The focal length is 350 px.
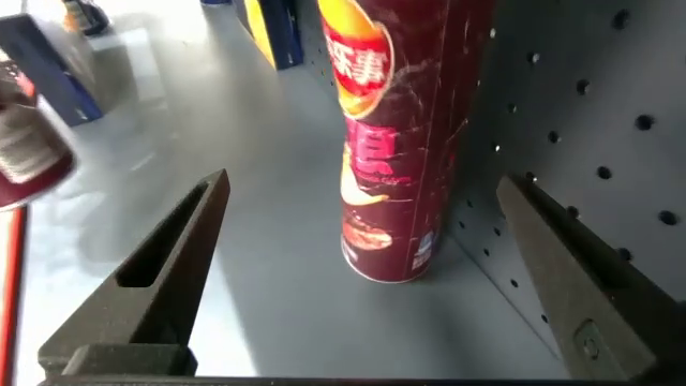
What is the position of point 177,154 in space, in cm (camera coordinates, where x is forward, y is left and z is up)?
(33.2, 15.6, 3.6)

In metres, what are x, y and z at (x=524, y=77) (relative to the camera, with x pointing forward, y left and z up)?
(0.156, -0.082, 0.051)

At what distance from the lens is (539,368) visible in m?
0.208

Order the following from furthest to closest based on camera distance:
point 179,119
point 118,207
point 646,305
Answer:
point 179,119 → point 118,207 → point 646,305

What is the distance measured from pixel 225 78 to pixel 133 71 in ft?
0.397

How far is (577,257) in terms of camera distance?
0.272 feet

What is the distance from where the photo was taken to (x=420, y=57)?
0.379 feet

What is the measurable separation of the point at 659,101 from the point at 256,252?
0.240 meters

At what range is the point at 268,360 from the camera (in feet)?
0.717

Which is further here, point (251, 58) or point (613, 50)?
point (251, 58)

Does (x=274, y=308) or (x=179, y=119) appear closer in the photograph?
(x=274, y=308)

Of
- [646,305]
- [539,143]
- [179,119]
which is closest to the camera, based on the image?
[646,305]

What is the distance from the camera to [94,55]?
45.3 cm

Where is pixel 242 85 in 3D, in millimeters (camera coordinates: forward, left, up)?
(397, 112, 122)

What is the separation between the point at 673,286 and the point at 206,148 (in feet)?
1.106

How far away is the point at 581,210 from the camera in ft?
0.517

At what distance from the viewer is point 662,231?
0.427ft

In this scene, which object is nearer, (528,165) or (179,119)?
(528,165)

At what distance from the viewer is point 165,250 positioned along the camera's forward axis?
3.48 inches

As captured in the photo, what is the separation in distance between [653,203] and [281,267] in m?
0.212

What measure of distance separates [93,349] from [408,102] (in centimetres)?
11.4

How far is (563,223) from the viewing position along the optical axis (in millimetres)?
93

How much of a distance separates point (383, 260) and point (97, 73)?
1.384 feet
